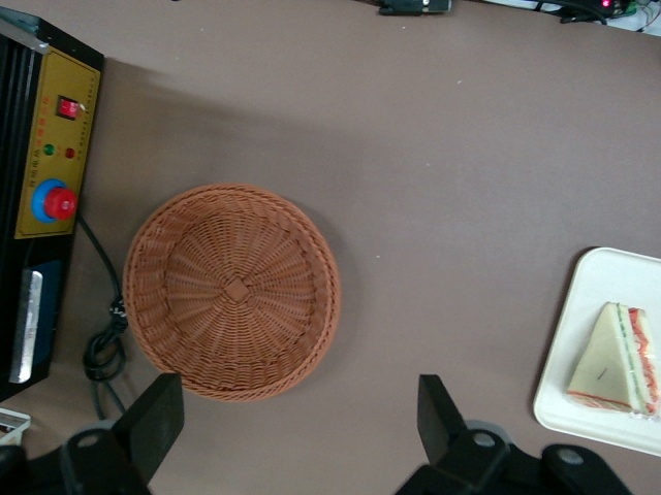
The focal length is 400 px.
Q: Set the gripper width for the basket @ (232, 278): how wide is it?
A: 0.289 m.
